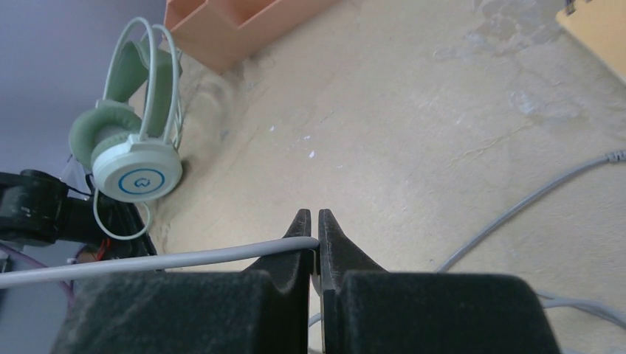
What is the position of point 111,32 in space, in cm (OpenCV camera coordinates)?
(-39.7, -28.9, 60.7)

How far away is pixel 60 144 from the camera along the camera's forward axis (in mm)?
663

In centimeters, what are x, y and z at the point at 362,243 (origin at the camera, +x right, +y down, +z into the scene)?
(3.7, 5.1, 26.8)

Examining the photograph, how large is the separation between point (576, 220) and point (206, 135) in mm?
407

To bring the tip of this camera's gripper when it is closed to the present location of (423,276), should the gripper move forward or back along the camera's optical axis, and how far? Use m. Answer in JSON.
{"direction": "back", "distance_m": 0.116}

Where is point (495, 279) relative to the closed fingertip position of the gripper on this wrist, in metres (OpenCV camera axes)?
(0.020, -0.005, -0.116)

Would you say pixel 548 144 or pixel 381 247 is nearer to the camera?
pixel 548 144

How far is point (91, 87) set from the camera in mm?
639

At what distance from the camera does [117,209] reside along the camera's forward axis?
487 millimetres

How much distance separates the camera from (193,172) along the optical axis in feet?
1.410

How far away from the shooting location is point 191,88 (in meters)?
0.496

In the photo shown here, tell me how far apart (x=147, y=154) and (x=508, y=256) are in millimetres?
373

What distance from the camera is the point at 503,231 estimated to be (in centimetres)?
21.4

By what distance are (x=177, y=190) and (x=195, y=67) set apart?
20.6 centimetres

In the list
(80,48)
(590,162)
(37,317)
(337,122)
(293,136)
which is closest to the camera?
(590,162)

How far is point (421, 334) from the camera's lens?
0.030m

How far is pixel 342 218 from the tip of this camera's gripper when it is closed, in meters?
0.138

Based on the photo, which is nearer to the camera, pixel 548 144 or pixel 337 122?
pixel 548 144

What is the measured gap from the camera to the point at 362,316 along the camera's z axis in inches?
1.25

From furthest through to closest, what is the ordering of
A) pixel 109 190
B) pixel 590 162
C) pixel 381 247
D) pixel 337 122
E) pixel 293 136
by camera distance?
1. pixel 109 190
2. pixel 293 136
3. pixel 337 122
4. pixel 381 247
5. pixel 590 162

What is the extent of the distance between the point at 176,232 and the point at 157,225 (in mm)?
49

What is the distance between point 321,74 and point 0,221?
40.8 cm

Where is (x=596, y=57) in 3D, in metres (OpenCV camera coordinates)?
(0.186, -0.083, 0.212)

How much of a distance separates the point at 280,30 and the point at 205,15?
0.089 metres

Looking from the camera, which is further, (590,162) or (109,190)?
(109,190)

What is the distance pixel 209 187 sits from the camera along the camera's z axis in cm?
40.2

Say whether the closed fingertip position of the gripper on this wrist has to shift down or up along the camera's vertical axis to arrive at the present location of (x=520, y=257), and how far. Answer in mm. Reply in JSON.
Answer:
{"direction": "down", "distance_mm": 33}
